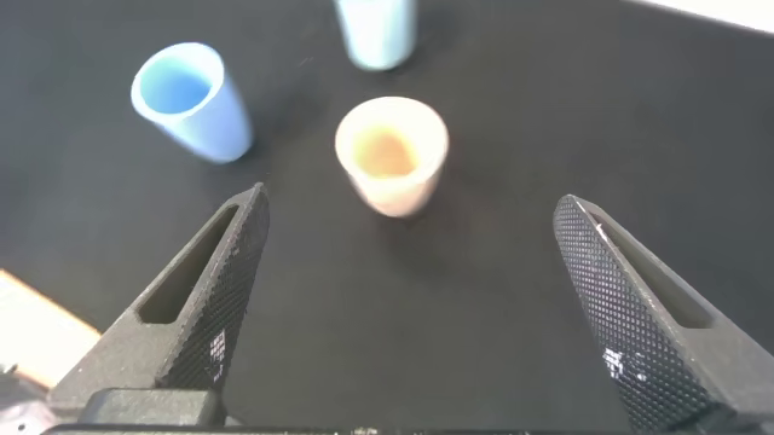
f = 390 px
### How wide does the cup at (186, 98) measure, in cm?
7.9

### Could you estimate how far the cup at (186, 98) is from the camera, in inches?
15.0

